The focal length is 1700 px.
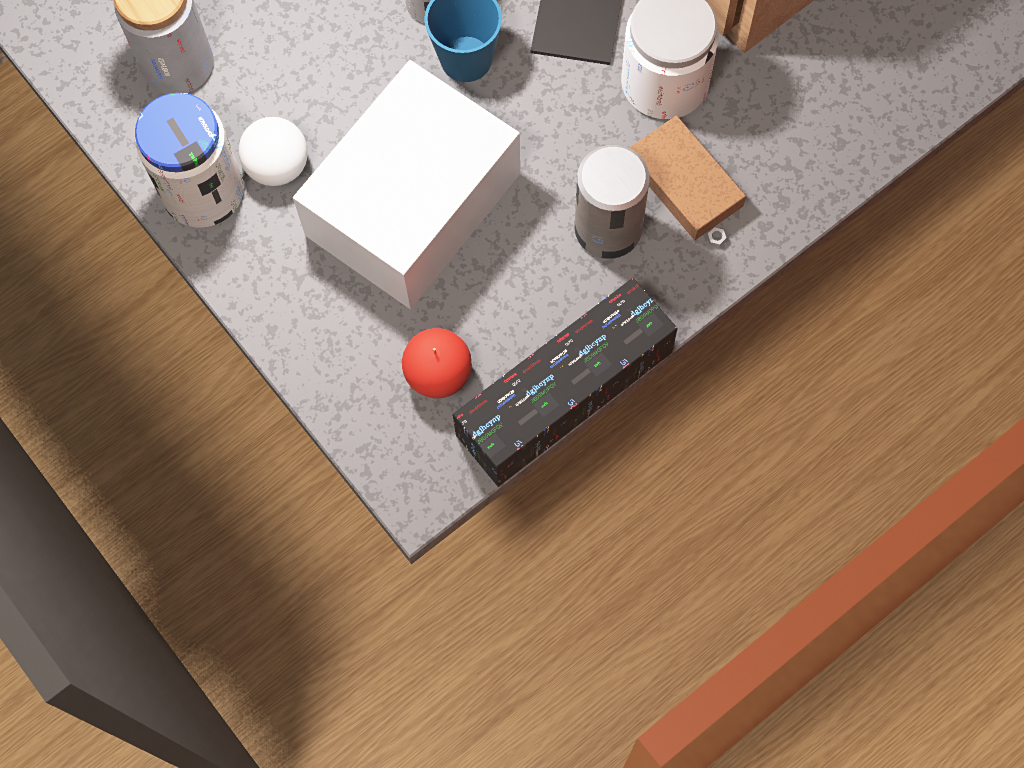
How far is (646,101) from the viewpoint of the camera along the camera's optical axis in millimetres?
1667

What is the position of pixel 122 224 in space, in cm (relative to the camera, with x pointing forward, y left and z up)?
(238.1, 54.6, 22.3)

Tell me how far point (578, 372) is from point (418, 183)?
0.23 meters

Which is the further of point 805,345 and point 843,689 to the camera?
point 805,345

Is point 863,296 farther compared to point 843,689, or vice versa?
point 863,296

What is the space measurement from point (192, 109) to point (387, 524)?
420 millimetres

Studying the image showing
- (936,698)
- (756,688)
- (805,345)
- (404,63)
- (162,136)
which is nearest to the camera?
(756,688)

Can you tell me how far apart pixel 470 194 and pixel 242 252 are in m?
0.24

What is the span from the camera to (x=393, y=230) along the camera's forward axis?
1.56 m

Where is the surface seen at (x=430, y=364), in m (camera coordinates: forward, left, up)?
(1.557, 0.075, 0.018)

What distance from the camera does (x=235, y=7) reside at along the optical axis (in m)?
1.74

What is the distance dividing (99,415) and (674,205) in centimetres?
99.0

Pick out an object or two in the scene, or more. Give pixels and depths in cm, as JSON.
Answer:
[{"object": "cup", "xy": [464, 33], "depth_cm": 172.0}, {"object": "box", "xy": [409, 183], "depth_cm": 157.9}]

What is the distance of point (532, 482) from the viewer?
2.26 m

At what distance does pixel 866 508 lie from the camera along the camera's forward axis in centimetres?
224.0

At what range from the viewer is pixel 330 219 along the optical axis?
61.76 inches

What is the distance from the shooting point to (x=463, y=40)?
67.85 inches

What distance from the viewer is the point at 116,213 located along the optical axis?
2387 mm
